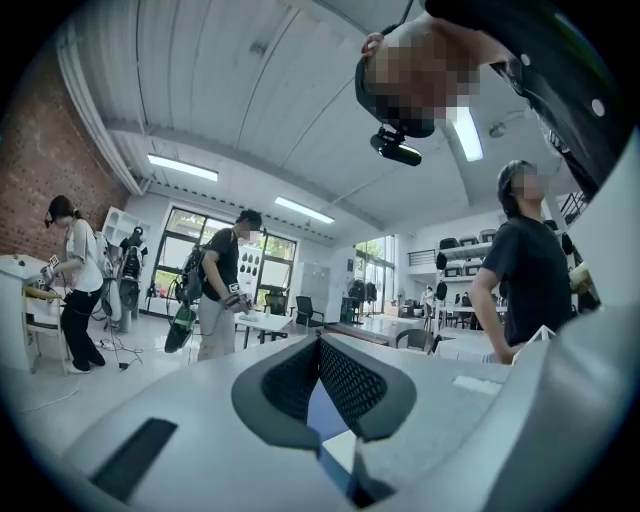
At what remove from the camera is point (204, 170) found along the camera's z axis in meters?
1.700

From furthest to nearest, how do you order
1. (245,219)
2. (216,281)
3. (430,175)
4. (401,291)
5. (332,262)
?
(401,291) > (332,262) > (430,175) > (245,219) > (216,281)

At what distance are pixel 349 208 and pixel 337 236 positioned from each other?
1948 mm

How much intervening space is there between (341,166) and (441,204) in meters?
2.044

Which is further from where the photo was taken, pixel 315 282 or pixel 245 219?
pixel 315 282

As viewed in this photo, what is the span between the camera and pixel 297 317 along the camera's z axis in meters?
3.192

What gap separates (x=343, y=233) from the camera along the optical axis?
14.799 ft

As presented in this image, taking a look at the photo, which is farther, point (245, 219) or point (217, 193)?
point (217, 193)

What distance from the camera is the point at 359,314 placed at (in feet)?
18.160

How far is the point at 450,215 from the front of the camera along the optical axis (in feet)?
7.500

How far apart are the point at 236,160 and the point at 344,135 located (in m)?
1.495

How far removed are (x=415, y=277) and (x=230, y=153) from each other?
834.7cm

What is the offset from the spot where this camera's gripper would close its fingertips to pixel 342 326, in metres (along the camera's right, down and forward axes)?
(0.621, 1.925, 3.944)

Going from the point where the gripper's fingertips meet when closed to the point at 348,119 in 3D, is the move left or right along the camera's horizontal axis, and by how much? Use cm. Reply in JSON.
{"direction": "right", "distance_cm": 29.7}

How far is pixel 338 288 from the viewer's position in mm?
4604

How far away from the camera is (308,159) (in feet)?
6.370

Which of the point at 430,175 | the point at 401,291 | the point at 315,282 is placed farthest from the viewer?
the point at 401,291

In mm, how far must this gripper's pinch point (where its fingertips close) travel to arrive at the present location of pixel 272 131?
2216

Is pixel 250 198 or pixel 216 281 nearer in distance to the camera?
pixel 216 281

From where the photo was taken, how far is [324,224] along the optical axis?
4052mm

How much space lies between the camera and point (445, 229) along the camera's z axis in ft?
18.157

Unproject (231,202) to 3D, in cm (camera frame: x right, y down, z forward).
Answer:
(-215.7, -133.0, 325.4)

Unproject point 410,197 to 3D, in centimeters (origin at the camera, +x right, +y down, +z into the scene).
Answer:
(162.5, -107.7, 239.1)

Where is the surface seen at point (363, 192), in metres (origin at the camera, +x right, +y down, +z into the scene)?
(0.767, -1.152, 2.516)

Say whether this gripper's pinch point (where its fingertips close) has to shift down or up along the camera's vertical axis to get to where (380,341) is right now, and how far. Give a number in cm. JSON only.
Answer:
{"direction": "down", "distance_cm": 183.3}

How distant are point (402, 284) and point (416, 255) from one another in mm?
1558

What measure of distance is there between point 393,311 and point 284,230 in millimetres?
5958
